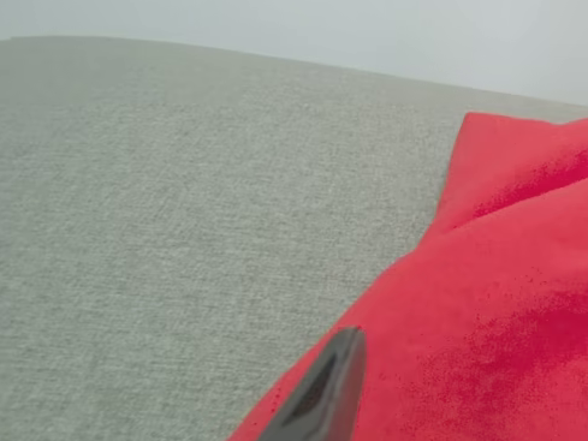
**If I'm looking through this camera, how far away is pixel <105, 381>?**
Pixel <105, 381> sits about 179 mm away.

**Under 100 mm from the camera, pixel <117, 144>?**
No

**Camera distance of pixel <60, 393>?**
177 mm, roughly.

